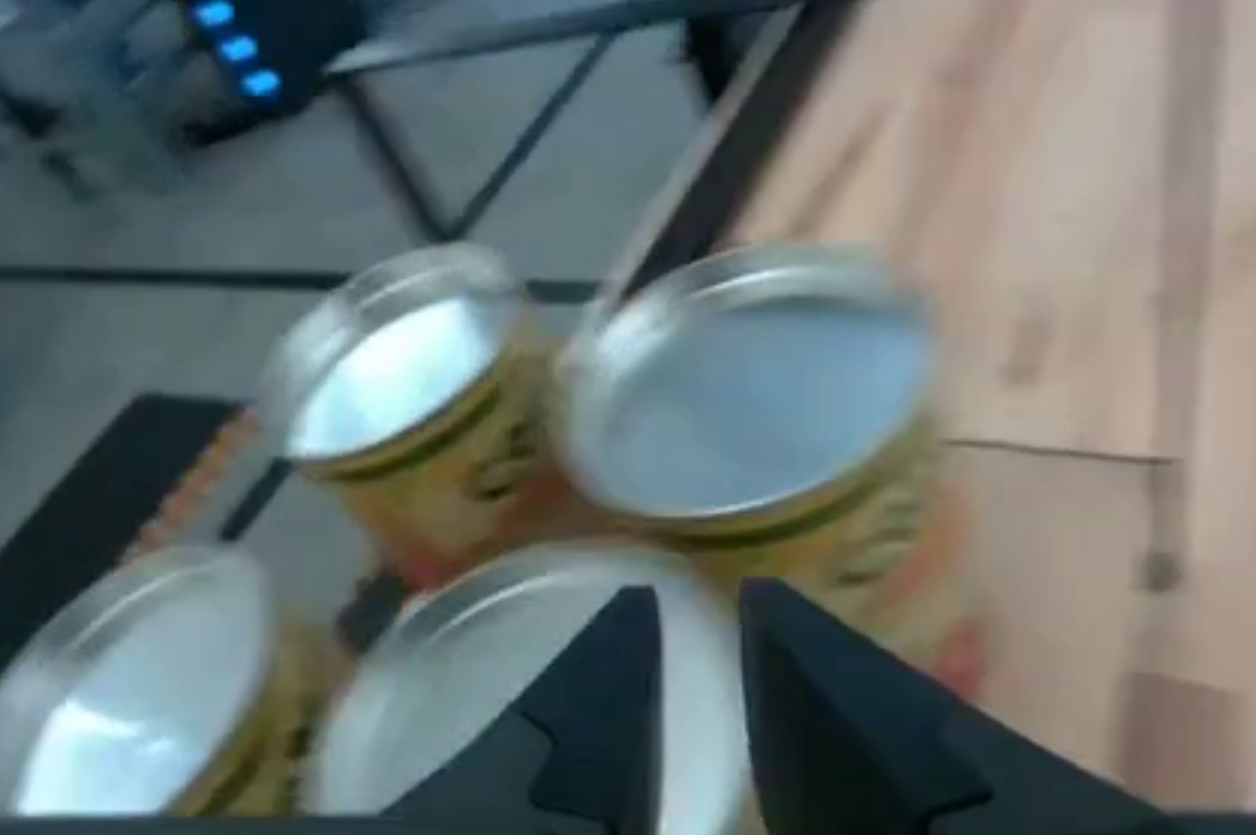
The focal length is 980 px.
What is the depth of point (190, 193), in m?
2.94
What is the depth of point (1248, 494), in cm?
27.8
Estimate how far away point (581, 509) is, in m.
0.24
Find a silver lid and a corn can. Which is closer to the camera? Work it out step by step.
Silver lid: at (752, 373), depth ≈ 17.9 cm
Corn can: at (404, 385), depth ≈ 21.7 cm
Depths: 17.9 < 21.7
Closer: silver lid
